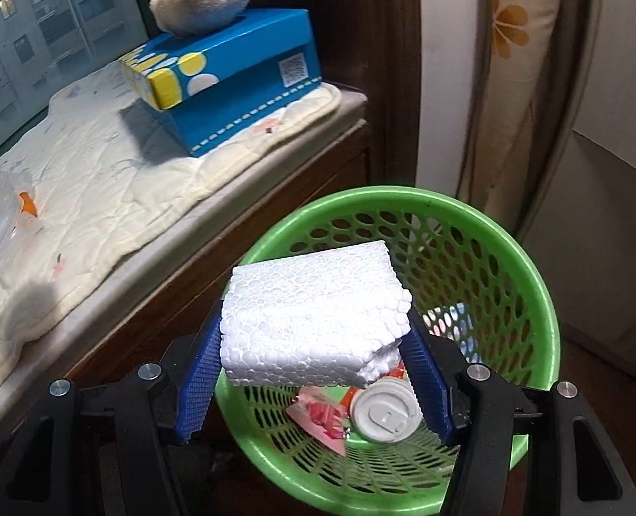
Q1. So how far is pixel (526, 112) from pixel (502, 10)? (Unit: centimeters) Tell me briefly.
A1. The vector from pixel (526, 112) to pixel (502, 10) has a length of 20.0 cm.

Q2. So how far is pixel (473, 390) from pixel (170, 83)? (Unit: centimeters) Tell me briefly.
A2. The vector from pixel (473, 390) to pixel (170, 83) has a length of 25.8 cm.

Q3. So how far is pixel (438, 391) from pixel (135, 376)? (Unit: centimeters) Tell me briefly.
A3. The vector from pixel (438, 391) to pixel (135, 376) has a length of 7.8 cm.

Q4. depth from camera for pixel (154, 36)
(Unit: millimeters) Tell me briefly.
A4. The distance between the lens and pixel (154, 36) is 661 mm.

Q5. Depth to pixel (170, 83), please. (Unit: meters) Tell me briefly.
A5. Relative to the camera, pixel (170, 83) sits at a depth of 0.201 m.

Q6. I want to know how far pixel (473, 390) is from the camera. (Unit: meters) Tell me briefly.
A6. From where the picture was taken, pixel (473, 390) is about 0.070 m away.

